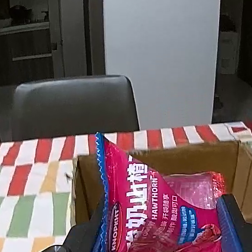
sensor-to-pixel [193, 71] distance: 4.8 feet
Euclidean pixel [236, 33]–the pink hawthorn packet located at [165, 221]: 12.1 feet
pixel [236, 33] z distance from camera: 10.7 feet
